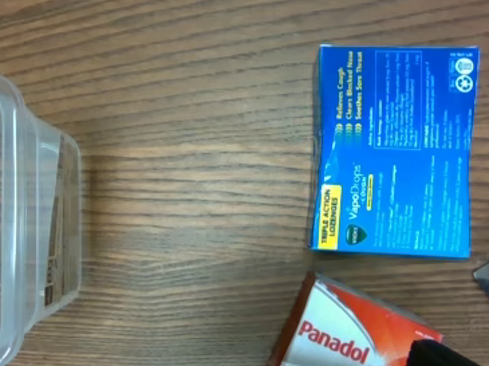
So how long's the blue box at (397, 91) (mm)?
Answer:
Around 111 mm long.
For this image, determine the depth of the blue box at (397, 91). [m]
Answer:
Approximately 0.230 m.
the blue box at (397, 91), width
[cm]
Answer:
I'd put it at 7.8 cm.
